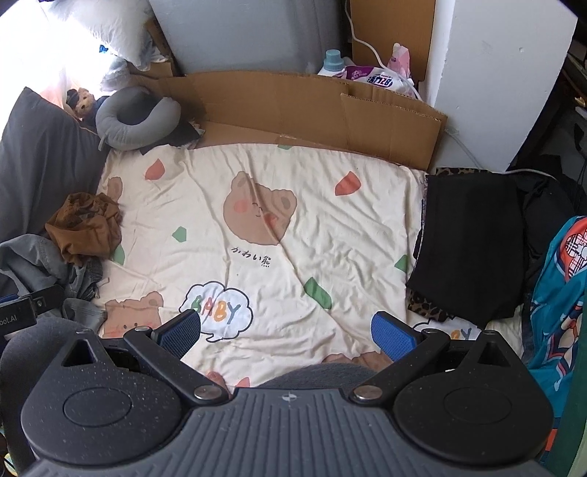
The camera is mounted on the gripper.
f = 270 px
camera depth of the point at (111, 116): 0.674 m
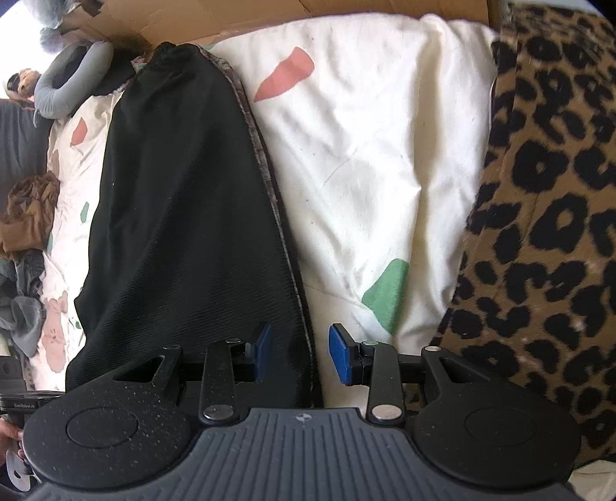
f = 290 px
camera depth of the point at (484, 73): 0.159 m
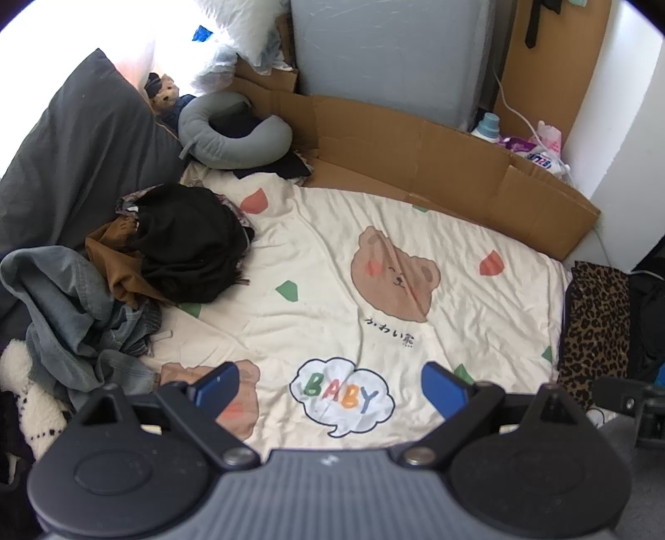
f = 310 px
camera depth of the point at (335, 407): 0.491 m
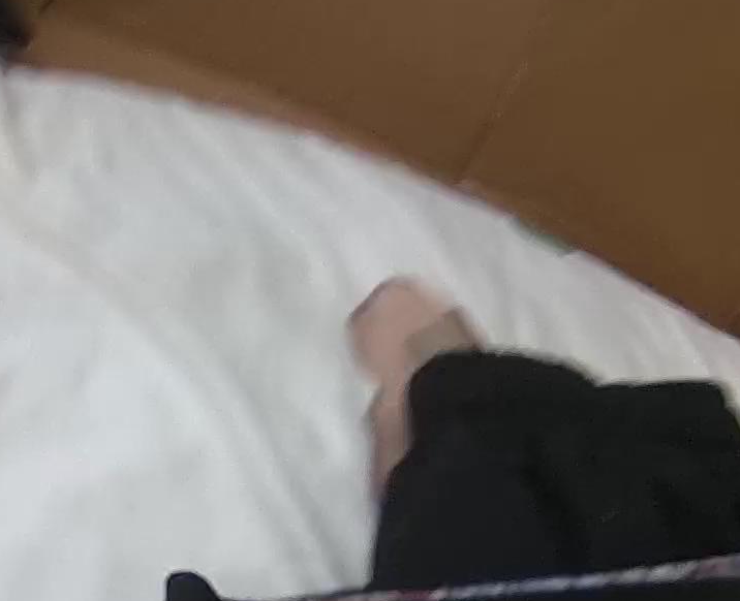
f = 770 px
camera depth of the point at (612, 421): 0.234 m
